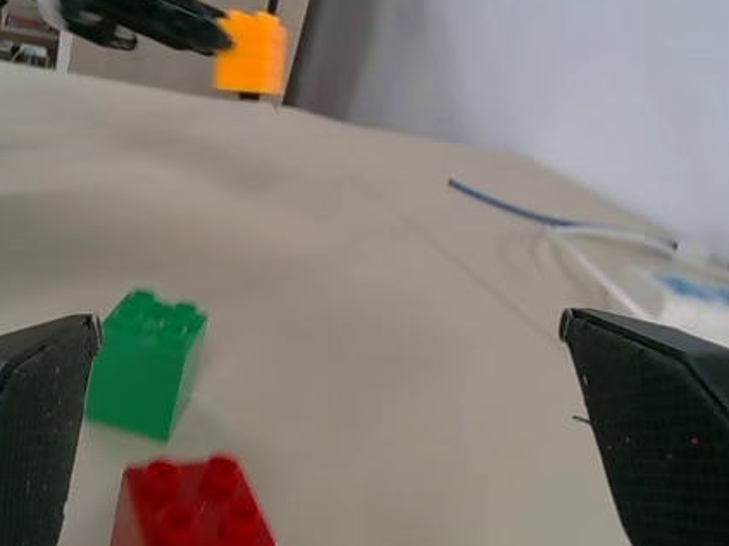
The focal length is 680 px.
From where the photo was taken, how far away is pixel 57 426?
0.271ft

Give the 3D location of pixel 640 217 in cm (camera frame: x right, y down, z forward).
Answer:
(32.5, -6.6, 83.7)

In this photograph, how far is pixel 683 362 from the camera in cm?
7.9

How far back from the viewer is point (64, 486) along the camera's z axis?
0.09 metres

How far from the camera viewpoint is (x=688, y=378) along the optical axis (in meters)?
0.08

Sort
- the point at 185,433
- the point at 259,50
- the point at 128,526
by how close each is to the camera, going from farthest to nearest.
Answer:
the point at 259,50 > the point at 185,433 > the point at 128,526

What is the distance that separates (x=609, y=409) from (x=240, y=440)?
0.584 feet

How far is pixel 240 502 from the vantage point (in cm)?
16.4

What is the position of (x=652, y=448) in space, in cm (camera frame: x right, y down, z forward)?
(3.4, 2.1, 8.3)

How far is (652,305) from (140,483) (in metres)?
0.40

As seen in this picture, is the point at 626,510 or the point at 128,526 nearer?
the point at 626,510

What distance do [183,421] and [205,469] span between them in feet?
0.27

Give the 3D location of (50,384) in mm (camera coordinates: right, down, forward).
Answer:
(-39, 14, 81)

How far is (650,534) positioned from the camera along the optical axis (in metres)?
0.08

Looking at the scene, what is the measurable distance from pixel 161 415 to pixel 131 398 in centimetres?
1.2

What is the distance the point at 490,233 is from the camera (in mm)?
590

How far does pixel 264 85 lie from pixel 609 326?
0.31m

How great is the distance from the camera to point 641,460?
0.282 ft

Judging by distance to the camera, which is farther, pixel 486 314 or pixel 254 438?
pixel 486 314

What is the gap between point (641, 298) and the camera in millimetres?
484

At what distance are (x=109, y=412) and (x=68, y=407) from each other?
0.502ft

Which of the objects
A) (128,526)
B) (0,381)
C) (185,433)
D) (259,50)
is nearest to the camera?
(0,381)
